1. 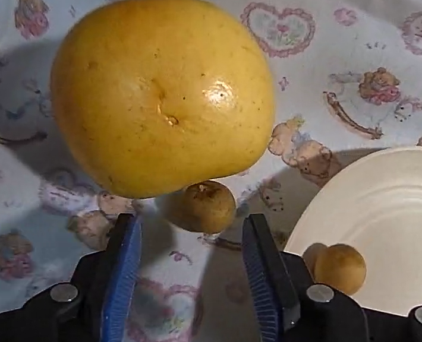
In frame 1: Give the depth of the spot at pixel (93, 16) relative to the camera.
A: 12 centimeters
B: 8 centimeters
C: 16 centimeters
A
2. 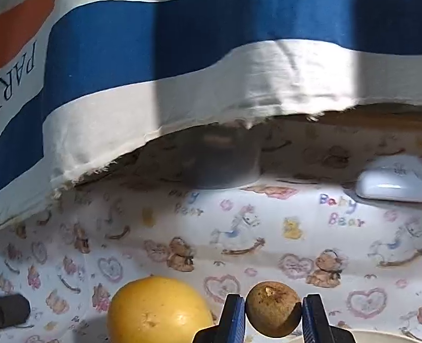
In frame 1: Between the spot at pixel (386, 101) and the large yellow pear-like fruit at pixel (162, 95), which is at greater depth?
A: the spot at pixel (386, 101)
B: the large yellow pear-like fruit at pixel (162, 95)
A
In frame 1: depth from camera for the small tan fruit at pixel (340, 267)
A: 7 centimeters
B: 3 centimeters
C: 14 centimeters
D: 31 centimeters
C
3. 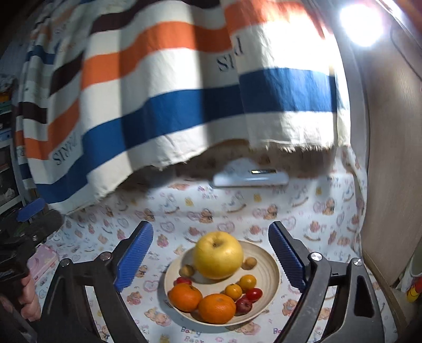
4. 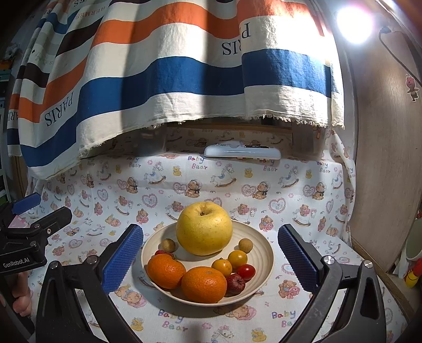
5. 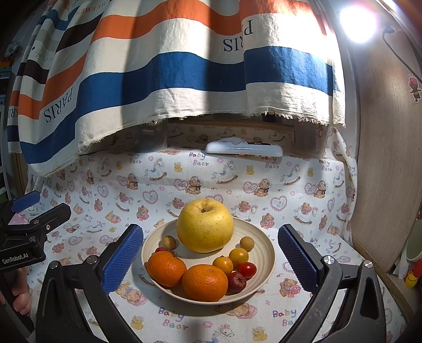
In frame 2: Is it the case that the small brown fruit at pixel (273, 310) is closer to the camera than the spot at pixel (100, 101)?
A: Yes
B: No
A
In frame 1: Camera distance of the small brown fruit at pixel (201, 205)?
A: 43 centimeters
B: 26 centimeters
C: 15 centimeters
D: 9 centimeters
C
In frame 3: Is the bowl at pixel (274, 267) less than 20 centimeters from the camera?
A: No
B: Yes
A
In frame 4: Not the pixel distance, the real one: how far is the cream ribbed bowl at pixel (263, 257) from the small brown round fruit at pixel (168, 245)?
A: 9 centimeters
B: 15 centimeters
B
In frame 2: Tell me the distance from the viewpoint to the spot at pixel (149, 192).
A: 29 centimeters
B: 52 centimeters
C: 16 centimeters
A
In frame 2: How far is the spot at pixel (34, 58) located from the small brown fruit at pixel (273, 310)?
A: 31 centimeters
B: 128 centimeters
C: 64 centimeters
A
